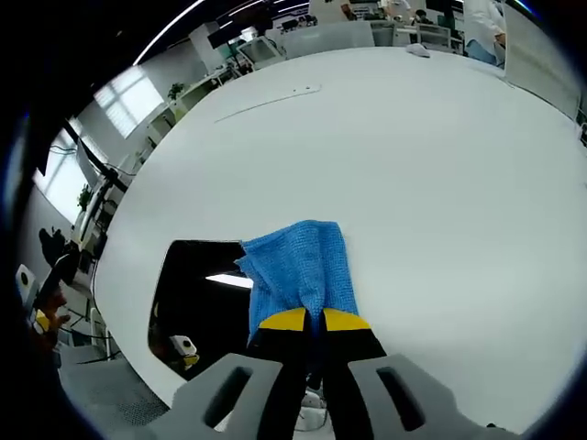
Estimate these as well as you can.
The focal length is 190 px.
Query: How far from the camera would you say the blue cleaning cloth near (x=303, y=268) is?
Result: roughly 11.9 centimeters
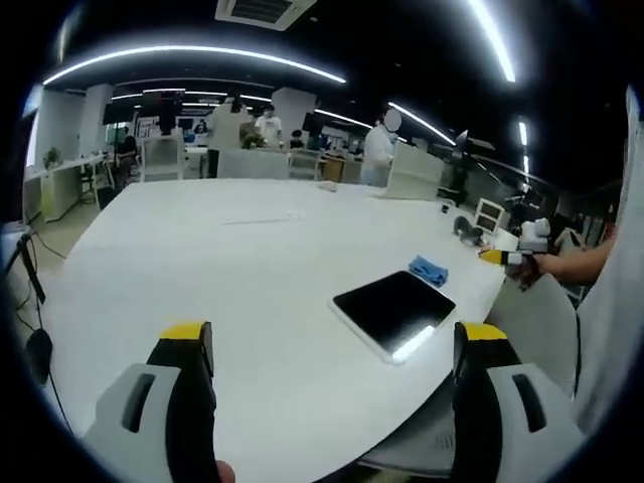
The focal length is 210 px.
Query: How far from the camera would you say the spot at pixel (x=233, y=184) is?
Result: roughly 109.6 centimeters
